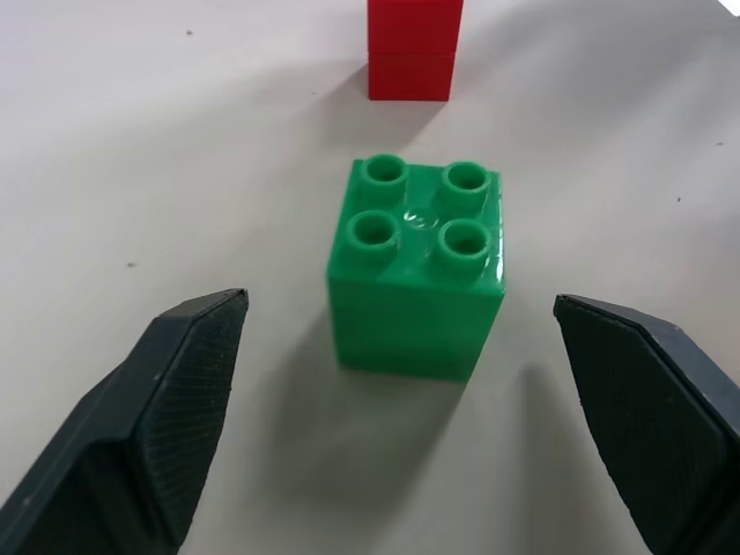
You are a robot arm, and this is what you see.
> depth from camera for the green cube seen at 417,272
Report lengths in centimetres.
8.0 cm
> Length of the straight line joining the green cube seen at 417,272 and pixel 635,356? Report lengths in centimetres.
3.7 cm
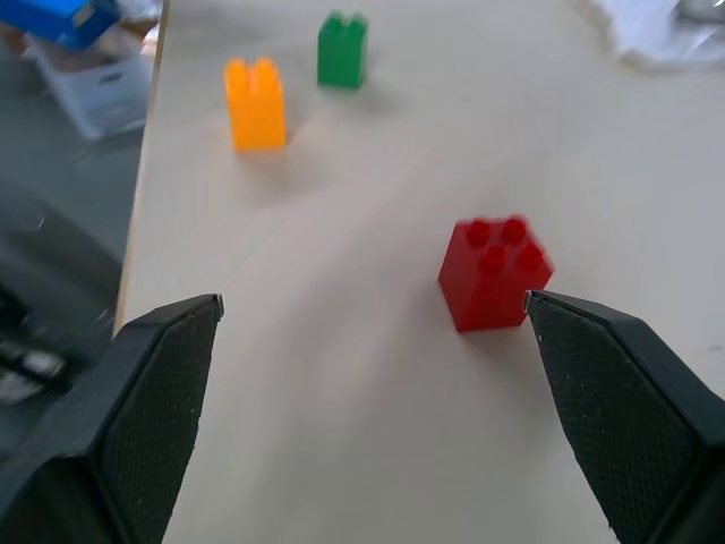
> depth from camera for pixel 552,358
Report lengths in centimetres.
9.3 cm
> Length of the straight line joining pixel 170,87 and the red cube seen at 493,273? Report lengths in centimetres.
26.5 cm
